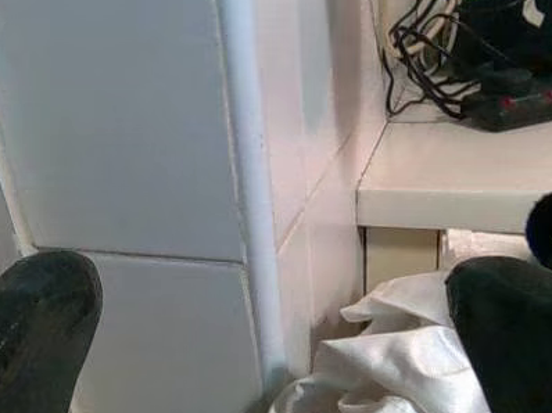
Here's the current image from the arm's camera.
* **depth at the spot at pixel 233,383:** 0.299 meters.
* **far object the spot at pixel 497,275 vs the spot at pixel 47,176:** The spot at pixel 47,176.
* **camera-to-spot at pixel 497,262 distance:** 0.096 meters.
* **the spot at pixel 183,201 distance from viewpoint:** 0.256 meters.
* **the spot at pixel 456,104 z distance from camera:** 0.637 meters.
* **spatial distance the spot at pixel 233,383 to the spot at pixel 183,201:** 0.109 meters.
* **the spot at pixel 298,365 depth from viewpoint:** 0.323 meters.
